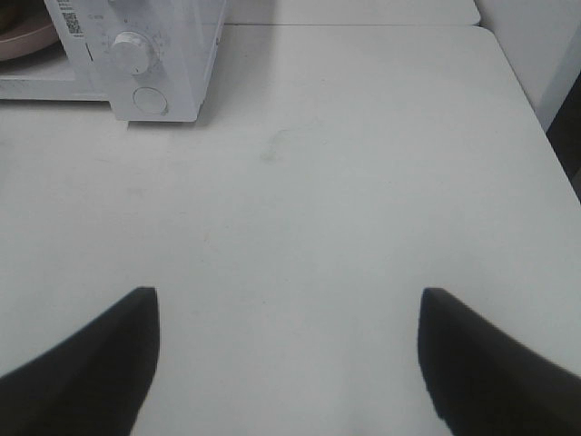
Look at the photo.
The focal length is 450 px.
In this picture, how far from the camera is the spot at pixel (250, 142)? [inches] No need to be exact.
20in
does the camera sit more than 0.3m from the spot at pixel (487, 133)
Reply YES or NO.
YES
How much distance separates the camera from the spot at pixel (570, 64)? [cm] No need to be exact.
51cm
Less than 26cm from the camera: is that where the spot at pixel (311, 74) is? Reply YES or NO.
NO
